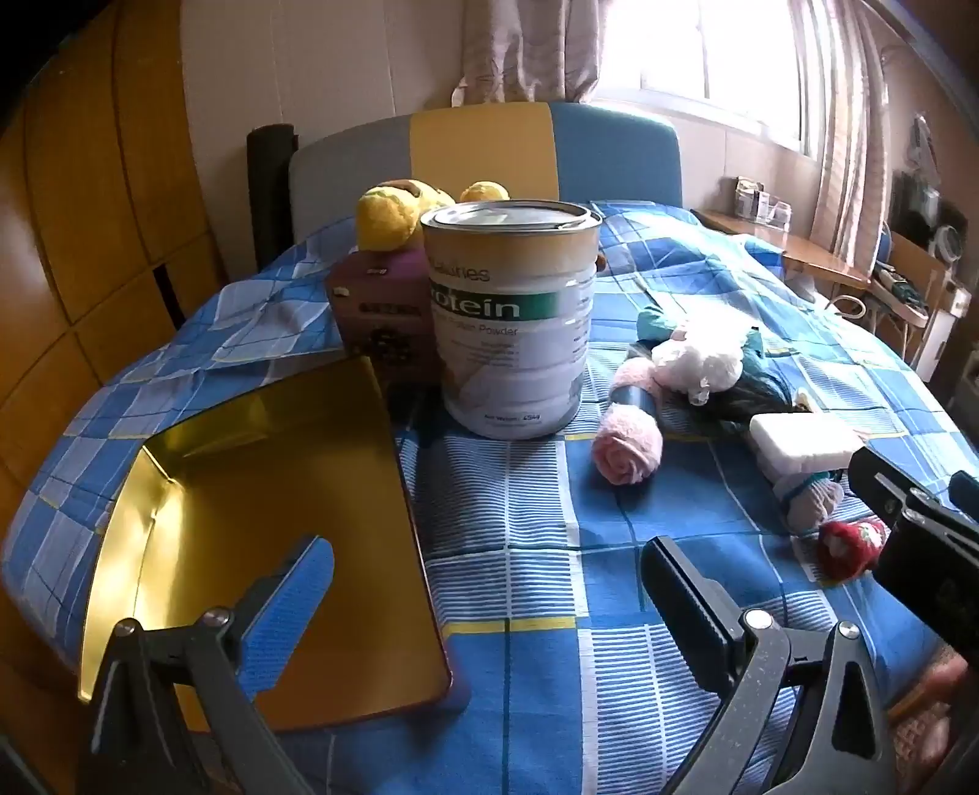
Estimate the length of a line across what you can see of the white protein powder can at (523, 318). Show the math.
Physical span ≈ 10.9 cm
Endpoints: (433, 323), (590, 316)
Span in the image = √((590 − 433)² + (323 − 316)²) = 157 px
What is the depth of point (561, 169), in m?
0.773
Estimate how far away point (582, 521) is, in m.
0.230
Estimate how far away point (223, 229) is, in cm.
101.9
